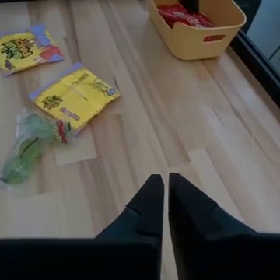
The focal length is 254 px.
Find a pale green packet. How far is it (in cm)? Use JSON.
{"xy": [27, 152], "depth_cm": 24.5}
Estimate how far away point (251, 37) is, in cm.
194.0
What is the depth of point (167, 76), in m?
0.345
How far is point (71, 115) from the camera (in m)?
0.279
